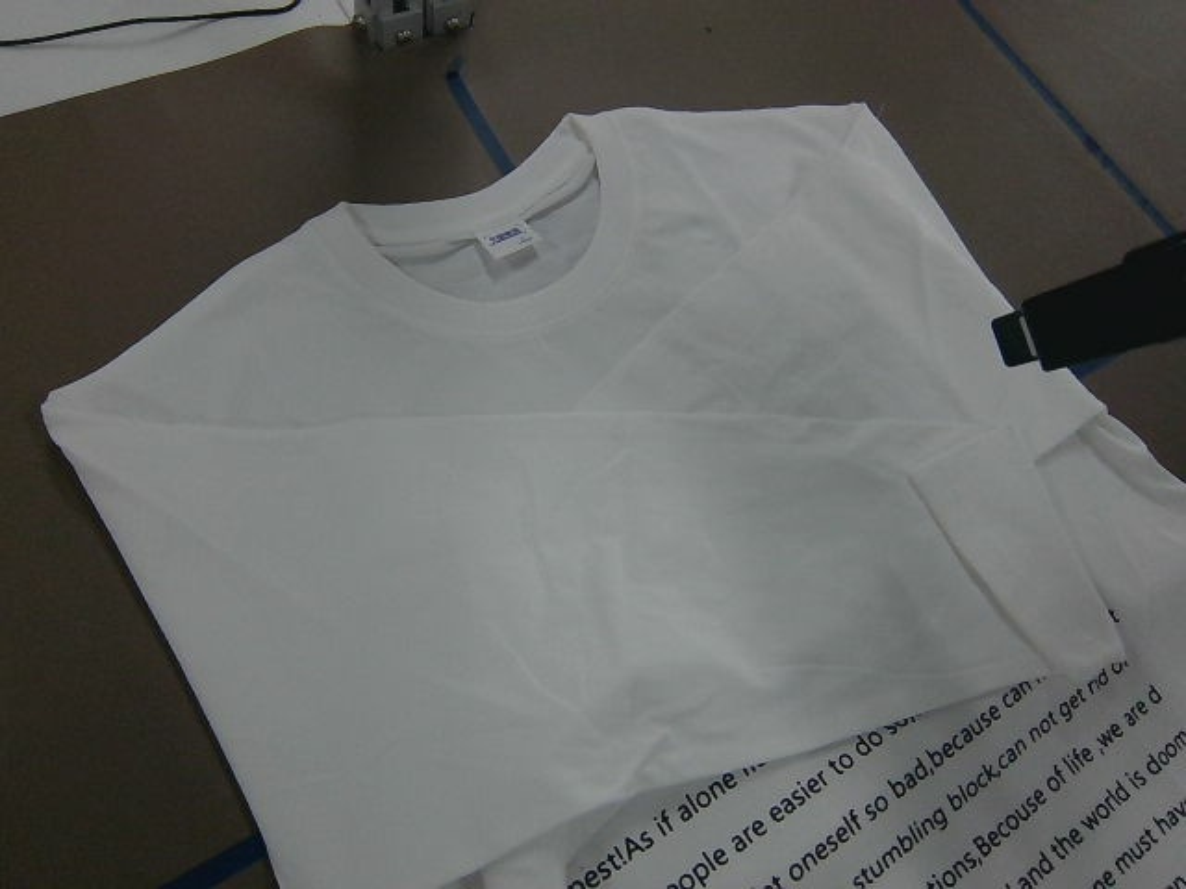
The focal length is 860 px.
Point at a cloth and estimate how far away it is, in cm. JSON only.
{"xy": [664, 495], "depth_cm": 43.6}
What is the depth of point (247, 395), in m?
0.419
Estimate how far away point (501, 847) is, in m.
0.350
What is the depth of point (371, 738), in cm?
36.5
